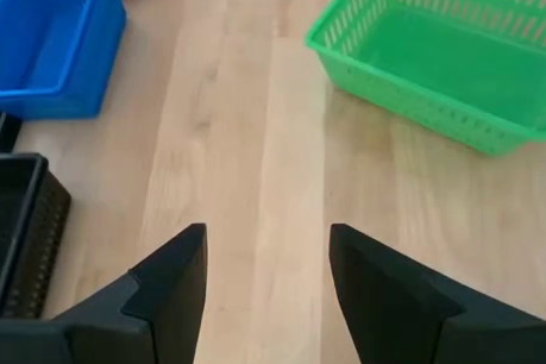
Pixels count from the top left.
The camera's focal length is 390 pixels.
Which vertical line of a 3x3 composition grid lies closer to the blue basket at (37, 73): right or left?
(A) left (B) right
(A)
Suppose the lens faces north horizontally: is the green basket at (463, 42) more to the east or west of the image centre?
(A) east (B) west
(A)
